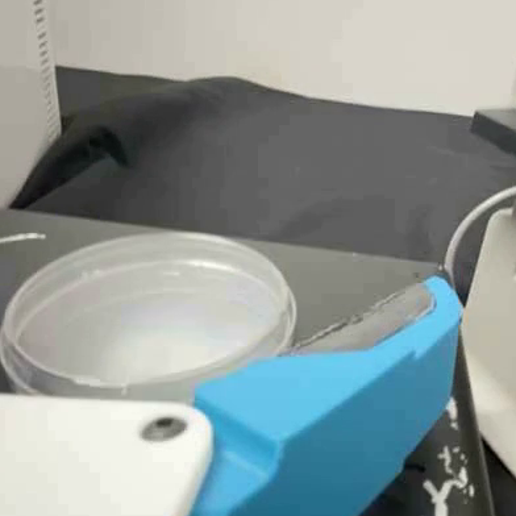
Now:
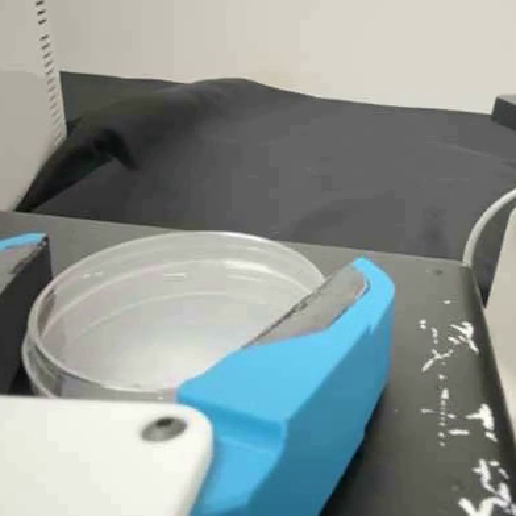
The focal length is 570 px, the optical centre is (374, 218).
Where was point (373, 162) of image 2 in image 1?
[362, 164]
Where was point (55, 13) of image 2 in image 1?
[52, 11]
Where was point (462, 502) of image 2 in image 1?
[426, 484]
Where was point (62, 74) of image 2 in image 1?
[57, 69]
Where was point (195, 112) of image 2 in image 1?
[188, 110]
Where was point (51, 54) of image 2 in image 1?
[48, 52]
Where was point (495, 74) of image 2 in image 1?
[485, 79]
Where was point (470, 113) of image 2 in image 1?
[454, 115]
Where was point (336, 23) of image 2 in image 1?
[329, 25]
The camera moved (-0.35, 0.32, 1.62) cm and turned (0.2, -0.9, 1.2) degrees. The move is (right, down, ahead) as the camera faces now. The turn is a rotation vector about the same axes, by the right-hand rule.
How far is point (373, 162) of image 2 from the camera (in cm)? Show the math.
Match in image 1: (362, 164)
Lens distortion: small
Without the rotation = (362, 164) rotated by (-0.2, 0.9, -1.2) degrees = (370, 166)
Disparity in y = 166 − 162 = 4 px, too small to triangulate
Depth ≈ 75.7 cm
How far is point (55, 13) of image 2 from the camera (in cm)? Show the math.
Match in image 1: (52, 11)
Lens distortion: too large to triangulate
Depth ≈ 107.7 cm
